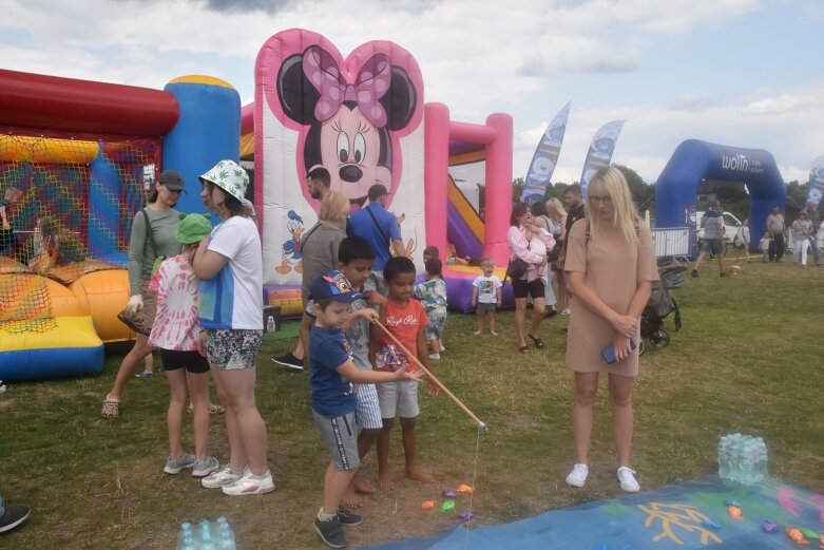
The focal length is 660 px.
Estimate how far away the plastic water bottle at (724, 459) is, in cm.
361.9
